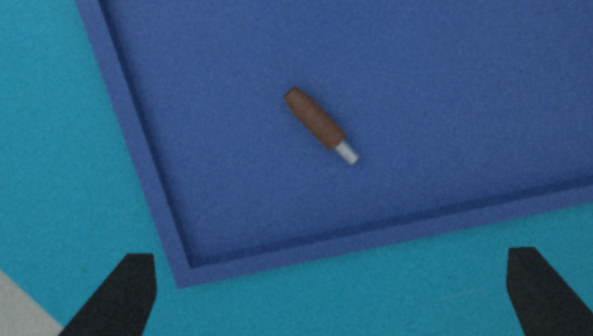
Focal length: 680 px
camera-to-plug located at (320, 123) distance: 0.257 metres
depth to the tray located at (405, 48): 0.255 metres
the point at (592, 33)-the point at (26, 301) closer to camera: the point at (592, 33)
the point at (122, 221) depth value: 0.290 metres
the tray located at (405, 48) to the plug located at (320, 123) straight line: 0.043 metres
